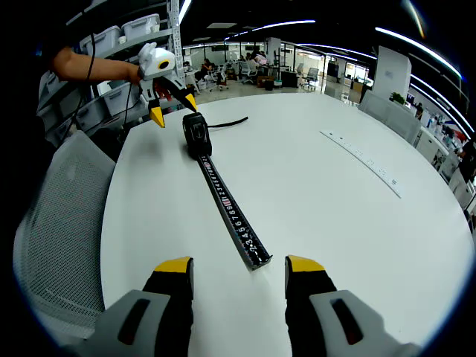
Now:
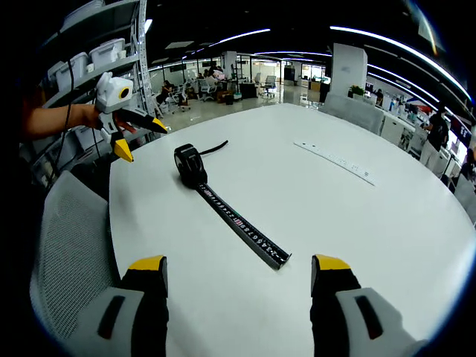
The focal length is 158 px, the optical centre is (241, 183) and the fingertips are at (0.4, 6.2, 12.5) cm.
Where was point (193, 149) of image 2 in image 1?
[200, 118]
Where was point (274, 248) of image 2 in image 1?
[255, 242]
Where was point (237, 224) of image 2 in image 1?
[224, 204]
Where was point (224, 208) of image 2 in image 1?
[218, 184]
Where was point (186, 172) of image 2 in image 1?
[190, 141]
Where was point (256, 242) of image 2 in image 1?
[237, 229]
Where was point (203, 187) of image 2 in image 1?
[205, 158]
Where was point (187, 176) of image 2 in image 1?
[191, 145]
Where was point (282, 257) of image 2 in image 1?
[260, 257]
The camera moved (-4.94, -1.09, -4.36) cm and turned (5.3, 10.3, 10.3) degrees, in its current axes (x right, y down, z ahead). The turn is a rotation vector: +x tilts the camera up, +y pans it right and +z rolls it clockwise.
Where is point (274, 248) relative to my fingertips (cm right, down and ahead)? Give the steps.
In image 1: (255, 242)
Lens distortion: small
Without the rotation = (255, 242) rotated by (-5.3, -10.3, -10.3) degrees = (239, 258)
Disparity in x = 239 - 274 = -35 px
Pixels from centre = 239 - 241 = -2 px
Depth = (focal length · move right - pixels from centre · move ahead) / disparity = (158 · (-4.94) - (-2) · (-4.36)) / (-35) = (-780.52 - 8.72) / (-35) = -789.24 / (-35) = 22.5 cm
Right of the camera ≈ 5.1 cm
Down from the camera ≈ 10.0 cm
Offset = (right, down, depth) - fingertips = (5.1, 10.0, 22.5) - (0.4, 6.2, 12.5) = (4.7, 3.8, 10.0) cm
Between the fingers? no
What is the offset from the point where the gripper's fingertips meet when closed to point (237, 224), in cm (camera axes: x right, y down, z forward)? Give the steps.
In image 1: (224, 204)
Lens distortion: small
Without the rotation = (224, 204) rotated by (-5.3, -10.3, -10.3) degrees = (200, 226)
Disparity in x = 200 - 237 = -37 px
Pixels from centre = 200 - 241 = -41 px
Depth = (focal length · move right - pixels from centre · move ahead) / disparity = (158 · (-4.94) - (-41) · (-4.36)) / (-37) = (-780.52 - 178.76) / (-37) = -959.28 / (-37) = 25.9 cm
Right of the camera ≈ -0.6 cm
Down from the camera ≈ 6.9 cm
Offset = (right, down, depth) - fingertips = (-0.6, 6.9, 25.9) - (0.4, 6.2, 12.5) = (-1.0, 0.7, 13.4) cm
Between the fingers? no
